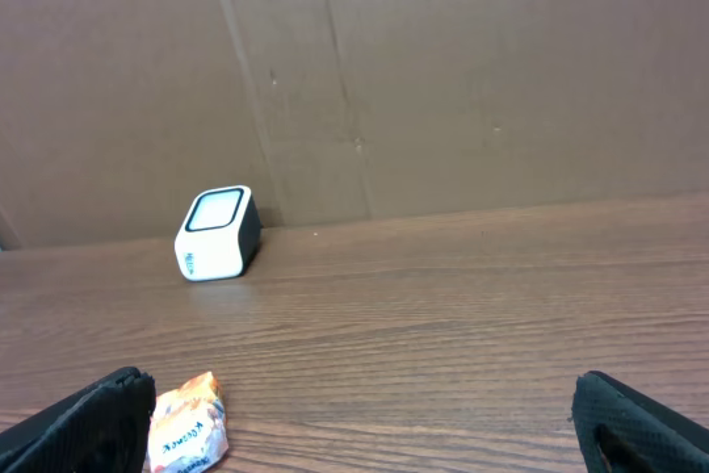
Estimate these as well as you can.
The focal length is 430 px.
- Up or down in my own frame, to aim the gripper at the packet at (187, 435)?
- Move the gripper down.
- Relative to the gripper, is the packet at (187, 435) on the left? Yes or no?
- Yes
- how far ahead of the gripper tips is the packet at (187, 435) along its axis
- Estimated 13.8 cm.
